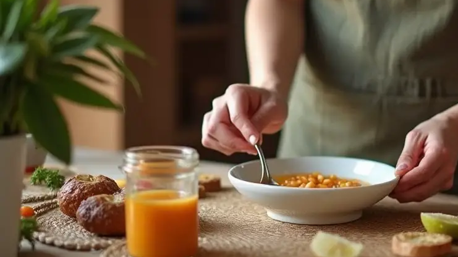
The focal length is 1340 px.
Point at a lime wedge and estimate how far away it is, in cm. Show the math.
Pixel: (335, 249)
Opposite edges: (310, 243), (360, 254)
Size in pixels = √((360 − 310)² + (254 − 243)²) = 51 px
Real size ≈ 5.5 cm
Depth = focal length × real size ÷ size in pixels = 1340 × 5.5 ÷ 51 = 144.5 cm
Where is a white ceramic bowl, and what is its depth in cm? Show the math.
Pixel: (316, 198)
Opposite edges: (236, 188), (394, 186)
Size in pixels = √((394 − 236)² + (188 − 186)²) = 158 px
Real size ≈ 19.3 cm
Depth = focal length × real size ÷ size in pixels = 1340 × 19.3 ÷ 158 = 163.7 cm
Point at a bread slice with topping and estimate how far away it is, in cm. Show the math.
Pixel: (421, 244)
Opposite edges: (391, 244), (452, 244)
Size in pixels = 452 − 391 = 61 px
Real size ≈ 6.8 cm
Depth = focal length × real size ÷ size in pixels = 1340 × 6.8 ÷ 61 = 149.4 cm
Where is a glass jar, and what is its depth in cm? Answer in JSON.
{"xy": [161, 203], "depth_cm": 146.3}
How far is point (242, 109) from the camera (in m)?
1.752
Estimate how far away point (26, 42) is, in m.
1.362
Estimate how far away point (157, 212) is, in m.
1.461
